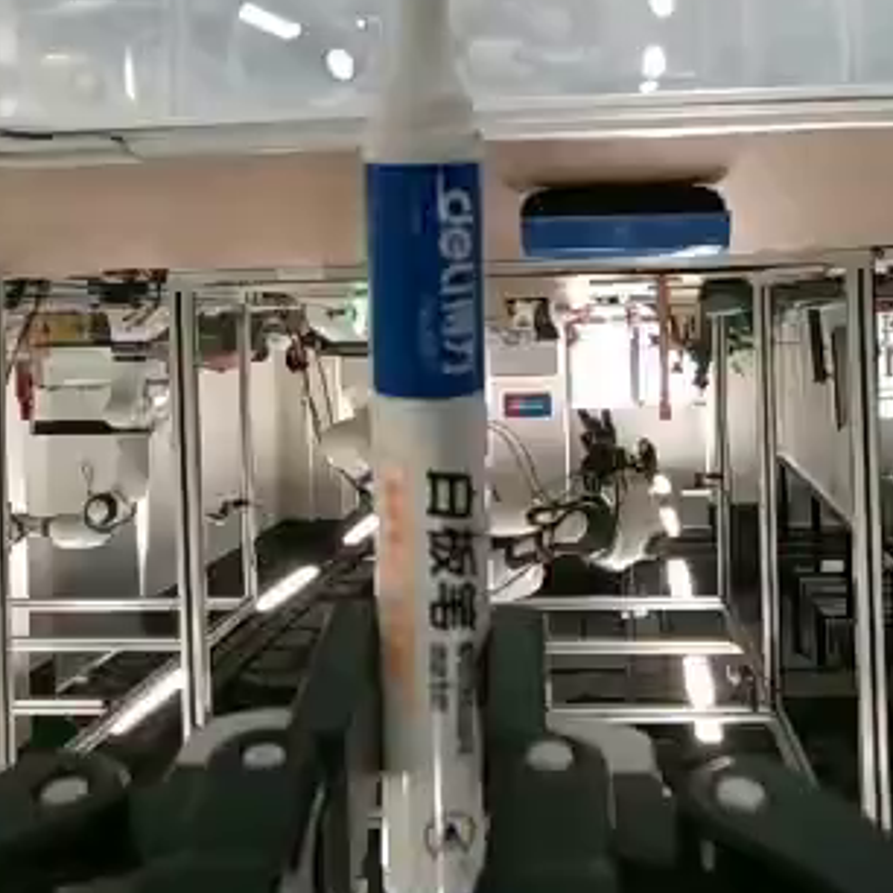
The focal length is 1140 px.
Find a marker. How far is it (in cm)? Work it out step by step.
Pixel: (421, 456)
Opposite edges: (372, 429), (486, 428)
Size in pixels = √((486 - 372)² + (429 - 428)²) = 114 px
Actual size ≈ 1.3 cm
Depth = focal length · actual size / size in pixels = 1140 · 1.3 / 114 = 13.0 cm
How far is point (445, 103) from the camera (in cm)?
12.5
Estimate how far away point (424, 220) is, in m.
0.125
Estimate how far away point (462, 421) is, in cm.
13.0
